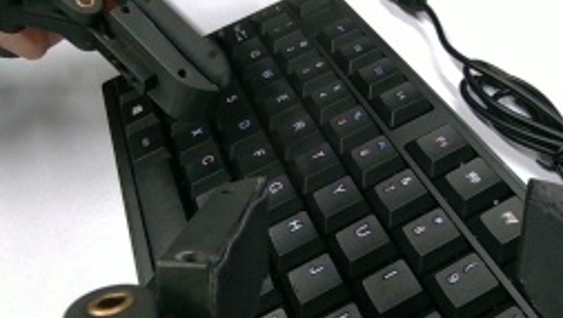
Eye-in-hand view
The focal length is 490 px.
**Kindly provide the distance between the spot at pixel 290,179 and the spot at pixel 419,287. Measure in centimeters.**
That's roughly 6.8 cm.

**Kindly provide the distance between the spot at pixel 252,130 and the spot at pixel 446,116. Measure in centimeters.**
That's roughly 7.7 cm.

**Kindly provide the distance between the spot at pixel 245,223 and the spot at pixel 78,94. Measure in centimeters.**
That's roughly 23.4 cm.

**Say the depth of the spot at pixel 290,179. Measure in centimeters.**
18.3 cm, roughly.

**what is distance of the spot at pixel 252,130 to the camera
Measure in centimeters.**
It's 19.9 cm away.

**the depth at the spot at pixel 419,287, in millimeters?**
Around 134 mm.

